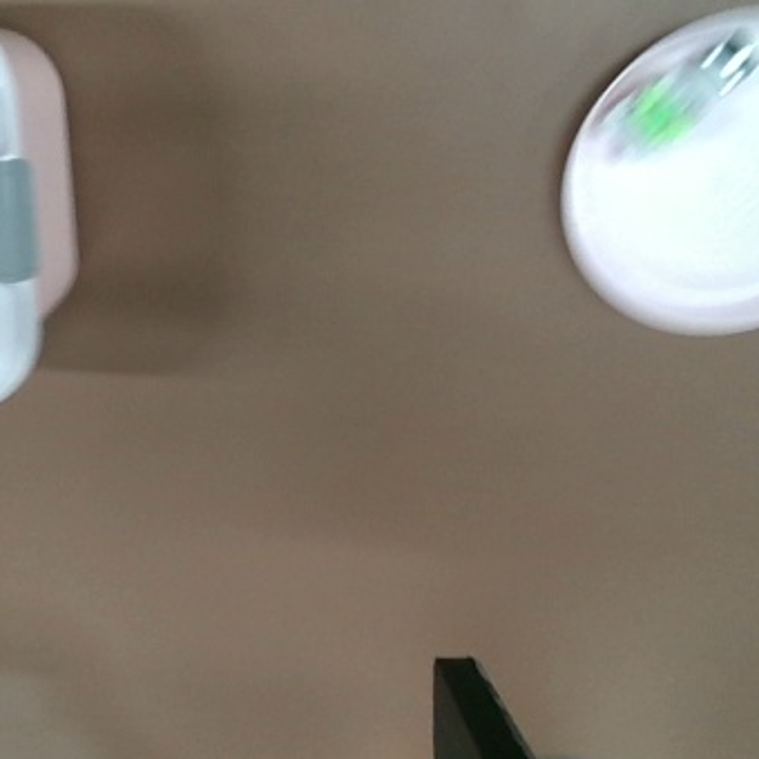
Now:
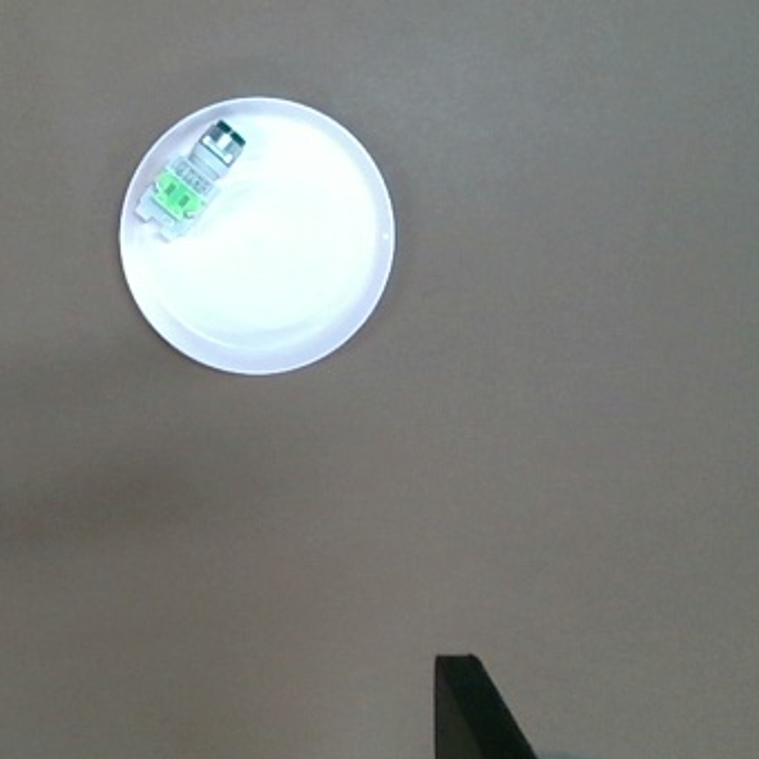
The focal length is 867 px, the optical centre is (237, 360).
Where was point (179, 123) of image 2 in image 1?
[686, 28]
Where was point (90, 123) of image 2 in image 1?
[569, 9]
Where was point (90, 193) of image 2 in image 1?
[545, 90]
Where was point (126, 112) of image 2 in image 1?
[615, 3]
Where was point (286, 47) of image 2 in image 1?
out of view
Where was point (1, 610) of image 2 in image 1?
[328, 491]
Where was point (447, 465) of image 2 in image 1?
out of view
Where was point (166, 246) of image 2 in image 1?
[619, 167]
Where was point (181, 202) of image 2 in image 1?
[662, 125]
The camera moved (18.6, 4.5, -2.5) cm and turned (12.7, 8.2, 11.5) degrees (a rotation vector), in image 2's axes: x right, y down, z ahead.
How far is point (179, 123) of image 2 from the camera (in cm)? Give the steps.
Match in image 1: (686, 28)
Lens distortion: small
Without the rotation = (686, 28) rotated by (-12.7, -8.2, -11.5) degrees = (469, 185)
Parallax in x = 469 - 179 = 290 px
Pixels from centre = 469 - 237 = 232 px
Depth = (focal length * move right - pixels from centre * move ahead) / parallax = (867 * 18.6 - 232 * (-2.5)) / 290 = (16126.2 - (-580)) / 290 = 16706.2 / 290 = 57.6 cm
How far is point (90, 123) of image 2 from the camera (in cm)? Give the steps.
Match in image 1: (569, 9)
Lens distortion: small
Without the rotation = (569, 9) rotated by (-12.7, -8.2, -11.5) degrees = (367, 185)
Parallax in x = 367 - 90 = 277 px
Pixels from centre = 367 - 237 = 130 px
Depth = (focal length * move right - pixels from centre * move ahead) / parallax = (867 * 18.6 - 130 * (-2.5)) / 277 = (16126.2 - (-325)) / 277 = 16451.2 / 277 = 59.4 cm
